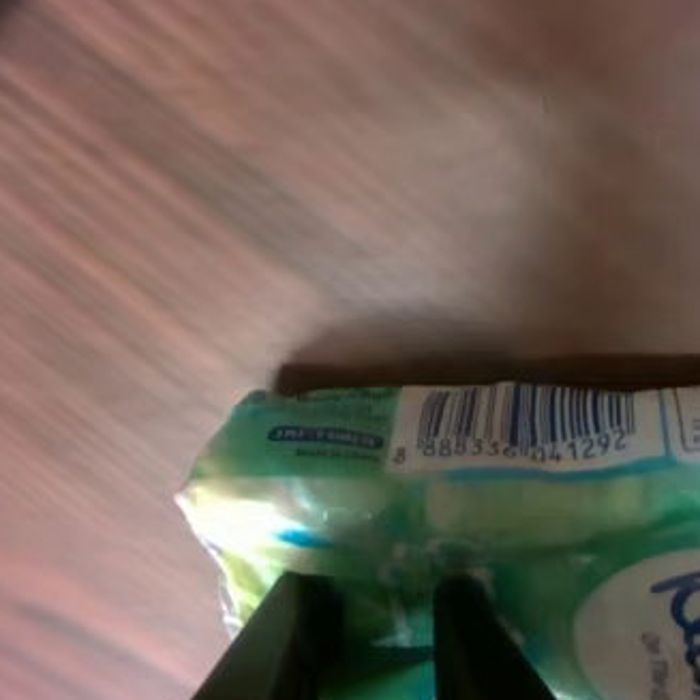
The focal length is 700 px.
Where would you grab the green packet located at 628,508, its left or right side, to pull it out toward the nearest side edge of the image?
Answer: right
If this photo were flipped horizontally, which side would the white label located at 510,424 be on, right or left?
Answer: left
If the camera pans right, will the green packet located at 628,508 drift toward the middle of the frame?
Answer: yes
